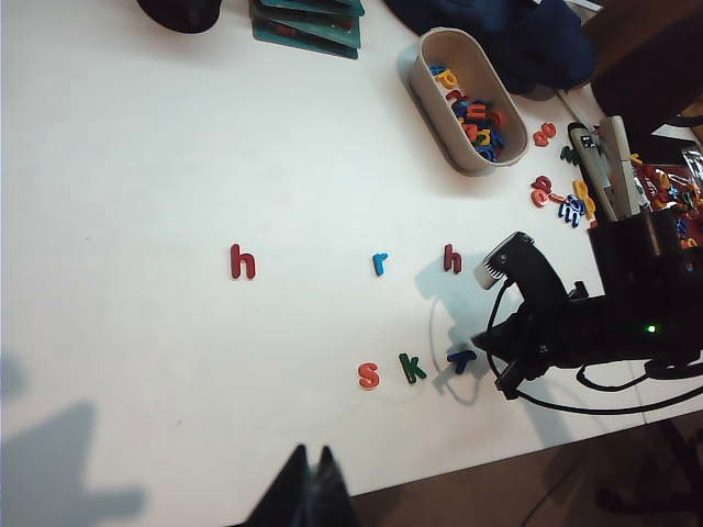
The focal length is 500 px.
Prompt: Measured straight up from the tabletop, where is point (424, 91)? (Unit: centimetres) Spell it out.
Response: Two centimetres.

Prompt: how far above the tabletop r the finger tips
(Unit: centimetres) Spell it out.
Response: Thirty-four centimetres.

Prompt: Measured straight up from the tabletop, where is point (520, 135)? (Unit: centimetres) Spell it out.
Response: Four centimetres.

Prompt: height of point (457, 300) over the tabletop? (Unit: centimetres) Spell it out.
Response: Zero centimetres.

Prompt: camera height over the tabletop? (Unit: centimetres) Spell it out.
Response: Forty-four centimetres.

